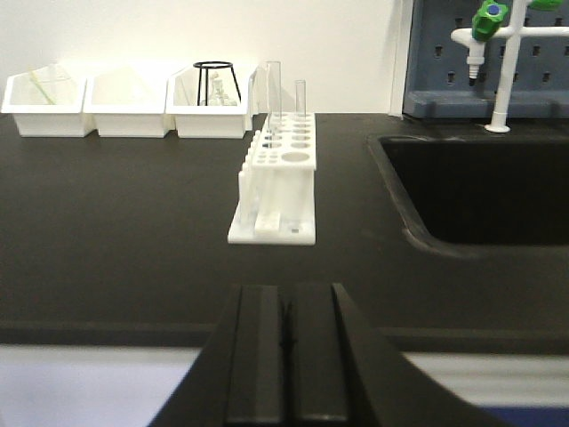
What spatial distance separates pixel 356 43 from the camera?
0.994 metres

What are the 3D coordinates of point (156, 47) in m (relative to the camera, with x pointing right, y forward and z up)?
(-0.293, 1.015, 0.348)

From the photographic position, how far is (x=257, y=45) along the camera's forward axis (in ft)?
3.297

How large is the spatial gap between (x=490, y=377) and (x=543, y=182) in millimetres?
605

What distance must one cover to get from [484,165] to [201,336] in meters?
0.693

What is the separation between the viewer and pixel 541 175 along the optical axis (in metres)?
0.863

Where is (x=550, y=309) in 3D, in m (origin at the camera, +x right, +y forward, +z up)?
(0.236, 0.395, -0.097)

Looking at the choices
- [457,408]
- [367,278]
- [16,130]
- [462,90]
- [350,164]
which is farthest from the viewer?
[462,90]

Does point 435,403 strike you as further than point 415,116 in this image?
No

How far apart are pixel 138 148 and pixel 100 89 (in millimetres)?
180

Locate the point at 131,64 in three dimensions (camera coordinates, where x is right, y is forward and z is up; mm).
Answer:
(-353, 1026, 313)

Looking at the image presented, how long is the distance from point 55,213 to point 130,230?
0.120 m

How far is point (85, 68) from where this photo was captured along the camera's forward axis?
1.036 metres

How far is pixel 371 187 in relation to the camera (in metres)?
0.645

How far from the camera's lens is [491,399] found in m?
0.415

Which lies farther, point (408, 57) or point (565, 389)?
point (408, 57)

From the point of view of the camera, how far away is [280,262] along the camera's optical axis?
464 millimetres

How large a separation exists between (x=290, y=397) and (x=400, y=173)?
83.3 centimetres

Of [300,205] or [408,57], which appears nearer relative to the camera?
[300,205]

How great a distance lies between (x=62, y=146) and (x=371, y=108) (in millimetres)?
666

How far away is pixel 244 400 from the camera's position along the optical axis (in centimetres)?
7.6

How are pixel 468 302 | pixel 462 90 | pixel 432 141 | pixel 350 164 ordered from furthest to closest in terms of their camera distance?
pixel 462 90 → pixel 432 141 → pixel 350 164 → pixel 468 302

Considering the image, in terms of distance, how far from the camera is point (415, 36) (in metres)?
0.955
